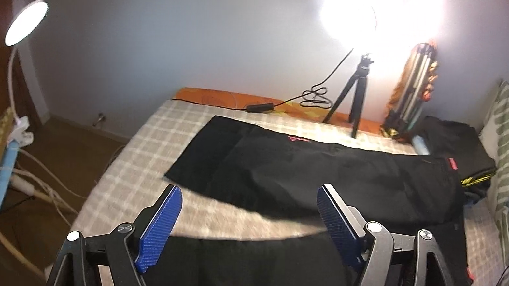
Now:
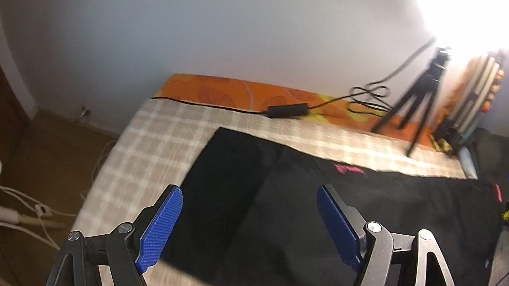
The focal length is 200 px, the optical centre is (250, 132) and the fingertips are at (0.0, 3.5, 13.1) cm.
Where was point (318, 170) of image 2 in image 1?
[276, 138]
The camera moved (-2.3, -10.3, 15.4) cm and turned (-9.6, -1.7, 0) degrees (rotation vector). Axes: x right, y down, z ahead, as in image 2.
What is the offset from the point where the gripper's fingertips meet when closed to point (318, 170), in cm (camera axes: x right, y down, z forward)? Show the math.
Match in image 1: (276, 138)
Lens distortion: small
Corrected for the turn = (276, 138) rotated by (9.6, 1.7, 0) degrees = (282, 104)
Shift in y = 104 - 170 = -66 px
Pixels from centre = 104 - 132 = -28 px
Depth = (focal length * move down - pixels from centre * move ahead) / shift = (200 * (-10.3) - (-28) * 15.4) / (-66) = (-2060 - (-431.2)) / (-66) = -1628.8 / (-66) = 24.7 cm
Right of the camera ≈ 8.8 cm
Down from the camera ≈ 5.1 cm
From the fingertips = (right, down, depth) - fingertips = (8.8, 5.1, 24.7) - (0.0, 3.5, 13.1) = (8.8, 1.6, 11.6) cm
Is that point where the fingertips would close? no
